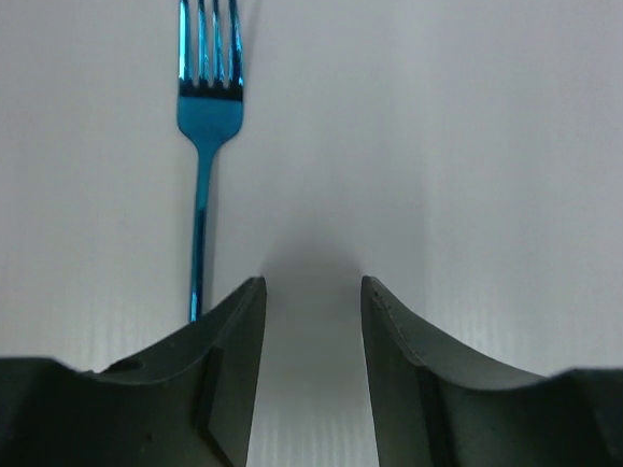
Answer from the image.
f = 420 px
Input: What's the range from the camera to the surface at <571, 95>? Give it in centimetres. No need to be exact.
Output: 16cm.
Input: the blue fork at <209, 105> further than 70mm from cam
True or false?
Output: True.
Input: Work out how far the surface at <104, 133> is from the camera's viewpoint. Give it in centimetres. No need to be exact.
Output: 15cm.
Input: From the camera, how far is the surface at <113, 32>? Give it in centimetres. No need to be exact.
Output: 15cm.
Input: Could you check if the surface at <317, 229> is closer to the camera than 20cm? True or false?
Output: True.
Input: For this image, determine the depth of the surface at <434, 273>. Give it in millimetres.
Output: 154mm.
